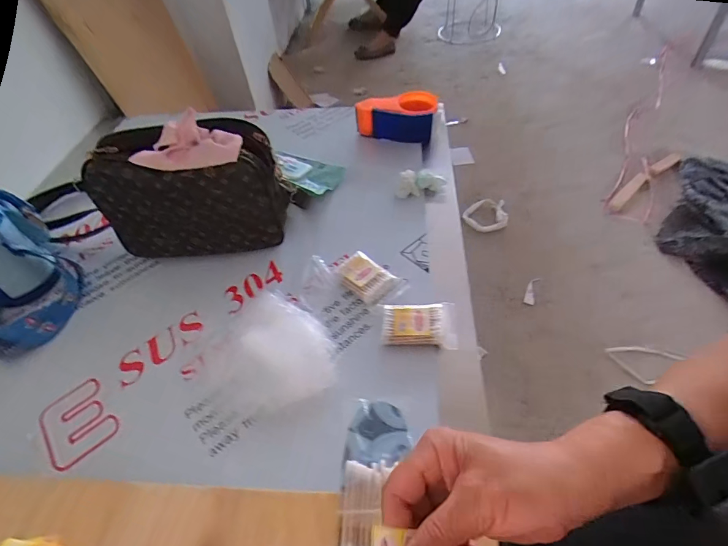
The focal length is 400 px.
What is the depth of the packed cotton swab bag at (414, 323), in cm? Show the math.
Edge pixels: (382, 326), (454, 326)
Actual size ≈ 8.9 cm
Apparent size = 454 - 382 = 72 px
Depth = focal length · actual size / apparent size = 400 · 8.9 / 72 = 49.4 cm
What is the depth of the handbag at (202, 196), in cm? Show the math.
Edge pixels: (80, 188), (276, 166)
Actual size ≈ 28.0 cm
Apparent size = √((276 - 80)² + (188 - 166)²) = 197 px
Depth = focal length · actual size / apparent size = 400 · 28.0 / 197 = 56.9 cm
